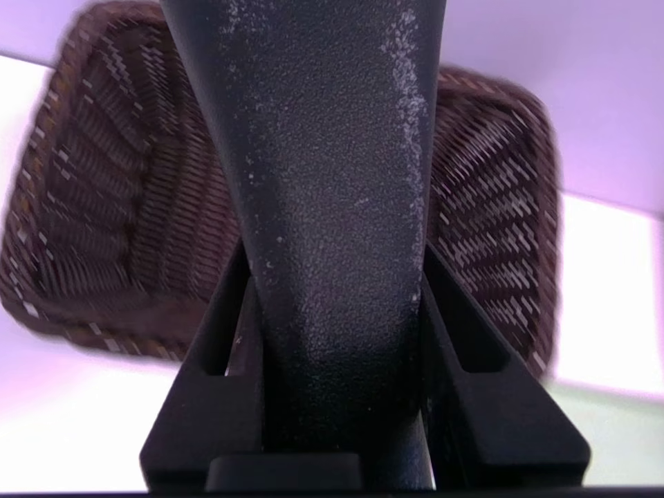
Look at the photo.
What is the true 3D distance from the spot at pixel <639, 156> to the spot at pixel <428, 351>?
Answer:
0.357 m.
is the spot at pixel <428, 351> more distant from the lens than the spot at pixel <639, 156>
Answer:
No.
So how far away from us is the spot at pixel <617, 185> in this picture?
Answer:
0.401 m.
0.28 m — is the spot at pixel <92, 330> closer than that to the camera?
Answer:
Yes.
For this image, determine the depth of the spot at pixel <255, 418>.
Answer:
0.069 m.
